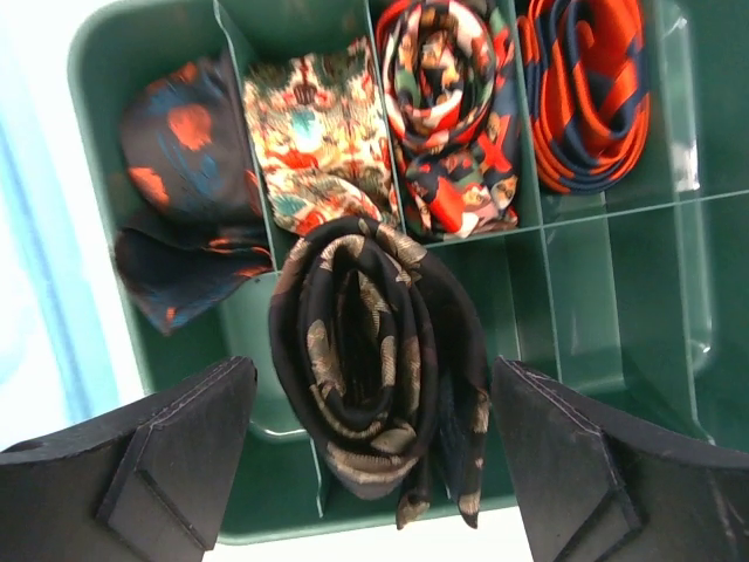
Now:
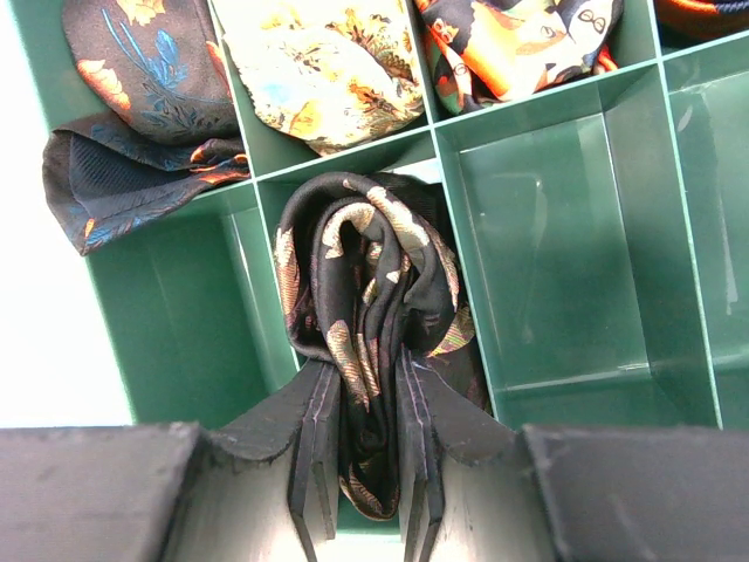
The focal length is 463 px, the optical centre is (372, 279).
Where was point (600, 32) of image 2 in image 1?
[509, 198]
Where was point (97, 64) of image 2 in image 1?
[146, 171]
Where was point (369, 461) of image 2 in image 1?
moved
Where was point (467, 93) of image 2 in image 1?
[428, 226]
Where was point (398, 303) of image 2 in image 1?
moved
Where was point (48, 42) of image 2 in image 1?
[110, 154]
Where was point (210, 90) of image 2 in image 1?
[237, 198]
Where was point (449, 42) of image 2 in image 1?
[421, 196]
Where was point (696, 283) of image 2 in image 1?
[557, 355]
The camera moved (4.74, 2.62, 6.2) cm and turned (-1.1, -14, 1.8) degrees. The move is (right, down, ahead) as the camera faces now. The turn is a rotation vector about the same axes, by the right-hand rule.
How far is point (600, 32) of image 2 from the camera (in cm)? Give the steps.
In image 1: (509, 198)
Lens distortion: small
With the camera's turn undone = (509, 198) rotated by (1.1, 14, -1.8) degrees = (642, 172)
Disparity in y = 172 - 32 = 140 px
Pixels from centre = 172 - 279 = -107 px
Depth = (focal length * move down - pixels from centre * move ahead) / disparity = (463 * 2.62 - (-107) * 6.2) / 140 = (1213.06 - (-663.4)) / 140 = 1876.46 / 140 = 13.4 cm
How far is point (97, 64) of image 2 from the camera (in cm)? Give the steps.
In image 1: (146, 171)
Lens distortion: small
With the camera's turn undone = (146, 171) rotated by (1.1, 14, -1.8) degrees = (270, 176)
Disparity in x = 270 - 97 = 173 px
Pixels from centre = 270 - 372 = -102 px
Depth = (focal length * move right - pixels from centre * move ahead) / disparity = (463 * 4.74 - (-102) * 6.2) / 173 = (2194.62 - (-632.4)) / 173 = 2827.02 / 173 = 16.3 cm
